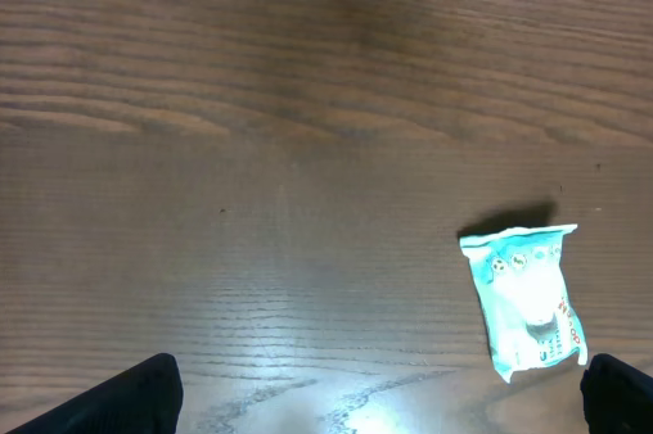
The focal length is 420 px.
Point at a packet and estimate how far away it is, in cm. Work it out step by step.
Location: (534, 325)
Opposite edges: (516, 227), (543, 366)
Size in pixels = sqrt((543 - 516)^2 + (366 - 227)^2) = 142 px
Real size: about 10.9 cm
Depth = focal length * real size / size in pixels = 420 * 10.9 / 142 = 32.2 cm
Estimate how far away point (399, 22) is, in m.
0.310
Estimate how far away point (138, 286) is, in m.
0.293
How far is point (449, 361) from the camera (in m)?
0.331
